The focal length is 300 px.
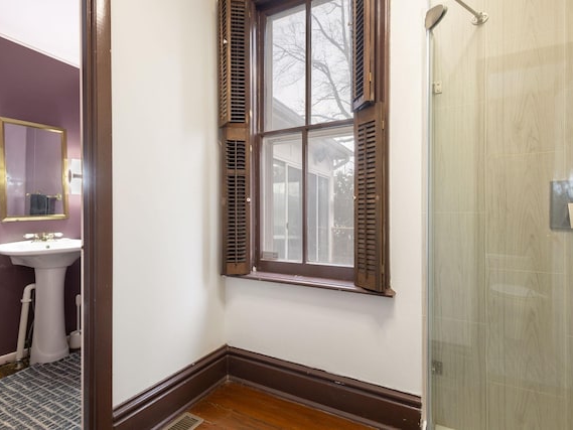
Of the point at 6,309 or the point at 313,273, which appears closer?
the point at 313,273

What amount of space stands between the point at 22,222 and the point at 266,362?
2137 mm

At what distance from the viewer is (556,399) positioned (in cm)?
113

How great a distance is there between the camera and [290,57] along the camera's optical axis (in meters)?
1.89

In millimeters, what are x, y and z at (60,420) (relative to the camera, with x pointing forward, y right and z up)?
(1563, -1148, -1049)

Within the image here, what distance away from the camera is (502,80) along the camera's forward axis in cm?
119

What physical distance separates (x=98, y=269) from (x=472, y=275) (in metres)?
1.60

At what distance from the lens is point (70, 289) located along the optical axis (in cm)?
253

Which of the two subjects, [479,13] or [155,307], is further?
[155,307]

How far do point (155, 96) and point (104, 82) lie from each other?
247mm

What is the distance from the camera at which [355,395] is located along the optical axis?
1496 mm

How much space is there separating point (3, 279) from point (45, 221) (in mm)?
498

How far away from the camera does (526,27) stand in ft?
3.73

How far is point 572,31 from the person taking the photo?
3.51 feet

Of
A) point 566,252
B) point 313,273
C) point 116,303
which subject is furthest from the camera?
point 313,273

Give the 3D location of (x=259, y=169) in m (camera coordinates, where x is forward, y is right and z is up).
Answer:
(1.92, -0.17, 0.29)

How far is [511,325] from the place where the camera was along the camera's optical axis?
1.21 metres

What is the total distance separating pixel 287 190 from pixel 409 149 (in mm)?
781

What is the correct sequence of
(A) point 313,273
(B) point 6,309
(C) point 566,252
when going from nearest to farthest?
1. (C) point 566,252
2. (A) point 313,273
3. (B) point 6,309

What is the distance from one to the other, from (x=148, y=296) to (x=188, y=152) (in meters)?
0.78

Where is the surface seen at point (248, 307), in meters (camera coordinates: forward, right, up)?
(1.87, -0.24, -0.58)

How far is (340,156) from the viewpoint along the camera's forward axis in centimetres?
171

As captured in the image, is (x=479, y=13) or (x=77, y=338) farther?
(x=77, y=338)
